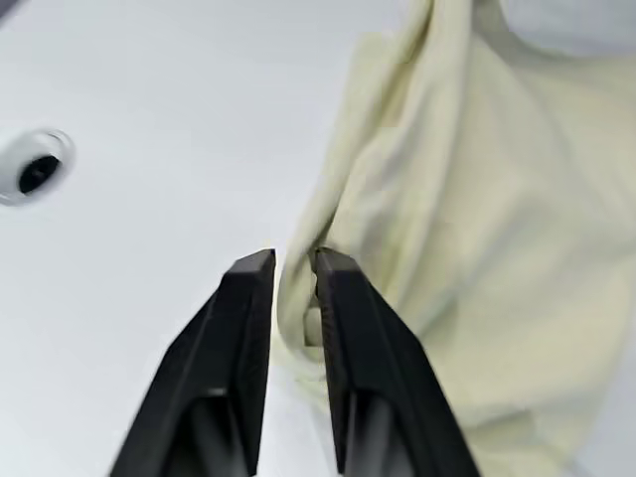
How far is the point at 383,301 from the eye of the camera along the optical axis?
0.07m

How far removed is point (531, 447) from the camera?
117 millimetres

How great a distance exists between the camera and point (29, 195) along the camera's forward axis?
210mm

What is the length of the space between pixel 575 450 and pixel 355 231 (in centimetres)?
12.3

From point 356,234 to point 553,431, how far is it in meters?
0.11

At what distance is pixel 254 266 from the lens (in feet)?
0.27

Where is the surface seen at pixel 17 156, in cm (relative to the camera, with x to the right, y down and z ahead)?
(-23.0, -7.3, 22.7)

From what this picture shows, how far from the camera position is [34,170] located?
0.718 ft

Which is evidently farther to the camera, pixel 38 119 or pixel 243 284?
pixel 38 119

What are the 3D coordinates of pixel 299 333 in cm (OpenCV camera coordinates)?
(-0.6, 2.6, 9.8)

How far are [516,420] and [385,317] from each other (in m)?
0.10

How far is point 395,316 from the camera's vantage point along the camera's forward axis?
0.216 ft

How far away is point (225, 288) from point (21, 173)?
25.5cm

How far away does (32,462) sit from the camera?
13.8cm

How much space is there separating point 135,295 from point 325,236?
0.424 ft

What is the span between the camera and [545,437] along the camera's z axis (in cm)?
11.8

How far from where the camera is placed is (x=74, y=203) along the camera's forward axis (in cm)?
20.2

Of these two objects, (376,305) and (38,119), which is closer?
(376,305)

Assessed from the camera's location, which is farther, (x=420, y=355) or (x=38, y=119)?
(x=38, y=119)

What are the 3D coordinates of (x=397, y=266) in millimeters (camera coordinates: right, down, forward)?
(29, 5, 111)

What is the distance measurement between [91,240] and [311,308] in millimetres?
168
